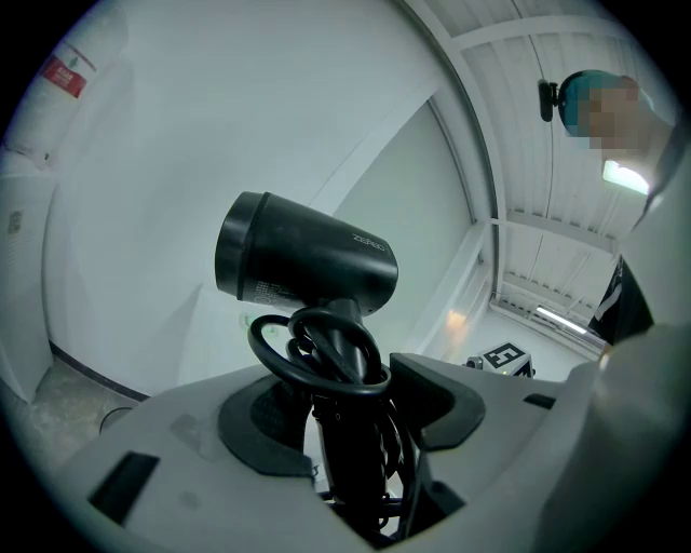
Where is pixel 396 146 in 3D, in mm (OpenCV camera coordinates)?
(299, -780, 804)

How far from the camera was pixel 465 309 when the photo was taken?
233.9 cm

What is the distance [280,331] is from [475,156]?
6.459ft

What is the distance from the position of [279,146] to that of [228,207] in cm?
25.1

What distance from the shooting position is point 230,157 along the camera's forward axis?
35.4 cm

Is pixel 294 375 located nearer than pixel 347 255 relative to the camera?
Yes

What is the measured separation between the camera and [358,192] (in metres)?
0.79

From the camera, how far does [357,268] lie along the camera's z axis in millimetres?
110

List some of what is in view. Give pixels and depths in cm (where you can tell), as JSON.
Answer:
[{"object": "coiled cord", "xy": [274, 351]}, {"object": "hair dryer", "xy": [307, 266], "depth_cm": 10.1}]

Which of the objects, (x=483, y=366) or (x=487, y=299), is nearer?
(x=483, y=366)

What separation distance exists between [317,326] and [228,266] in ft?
0.23

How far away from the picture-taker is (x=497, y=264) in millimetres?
2564

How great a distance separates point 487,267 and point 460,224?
4.958 ft

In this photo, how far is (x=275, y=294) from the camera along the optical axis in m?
0.10

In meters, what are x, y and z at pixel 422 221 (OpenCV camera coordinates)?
(0.589, -0.421, 1.167)

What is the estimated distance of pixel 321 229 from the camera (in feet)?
0.35

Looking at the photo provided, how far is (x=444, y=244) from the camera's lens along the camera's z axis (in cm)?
149.6

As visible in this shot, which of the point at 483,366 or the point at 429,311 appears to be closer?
the point at 483,366
